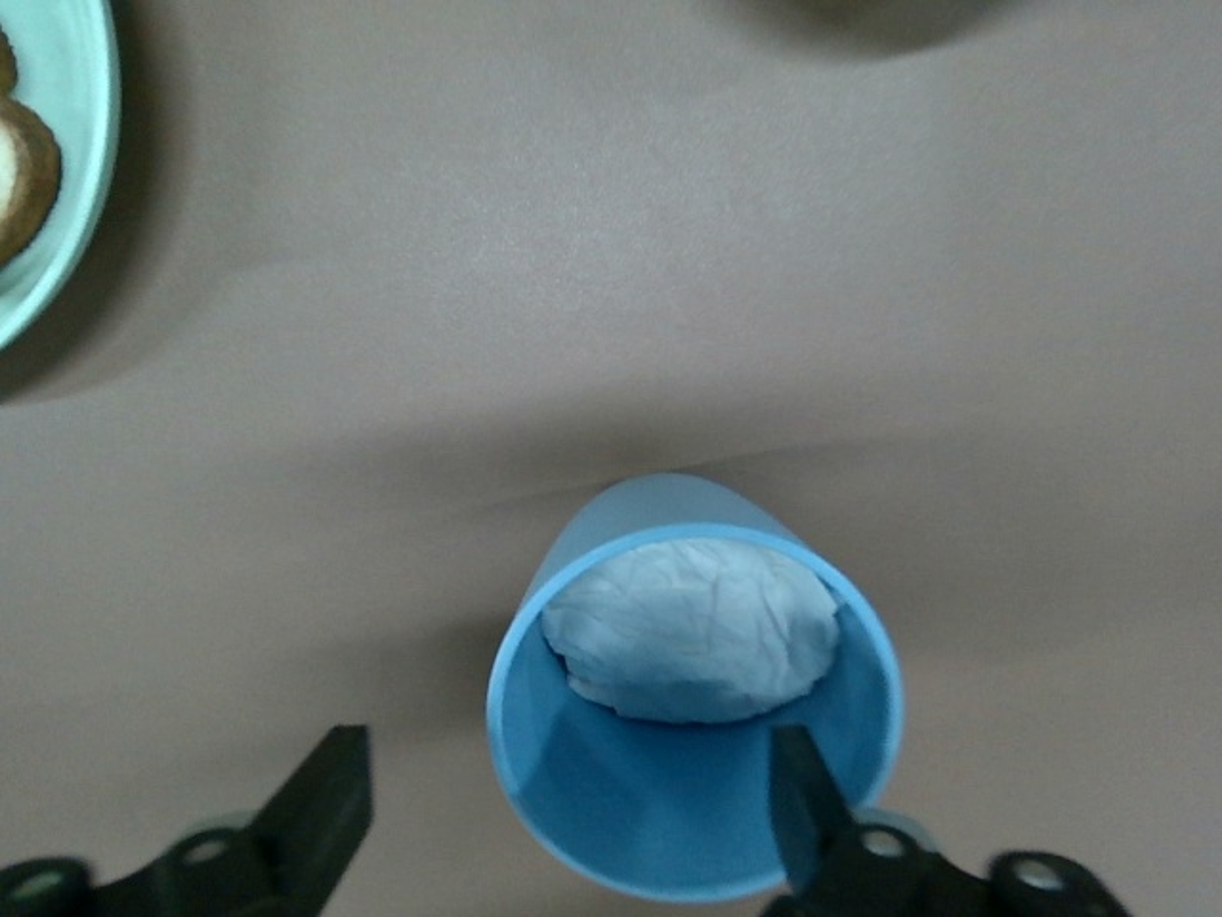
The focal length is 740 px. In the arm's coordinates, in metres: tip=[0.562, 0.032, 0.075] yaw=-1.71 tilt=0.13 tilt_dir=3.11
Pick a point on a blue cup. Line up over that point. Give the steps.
Blue cup: at (652, 807)
Spot straight below the gripper: (572, 719)
Gap right in the picture ~ 0.017 m
Gap up in the picture ~ -0.017 m
Picture right, in the arm's axes = (cos(yaw), sin(yaw)) = (cos(-1.71), sin(-1.71)) = (-0.139, -0.990)
Picture up, in the arm's axes = (-sin(yaw), cos(yaw)) = (0.990, -0.139)
Move = gap right * picture right + gap up * picture up = 0.017 * (-0.139, -0.990) + (-0.017) * (0.990, -0.139) = (-0.019, -0.014) m
Goal = tip + move = (0.562, 0.032) + (-0.019, -0.014) = (0.543, 0.018) m
Distance to move = sqrt((-0.019)**2 + (-0.014)**2) = 0.024 m
Lined up before moving (within 0.02 m)? 0.024 >= 0.02, so no
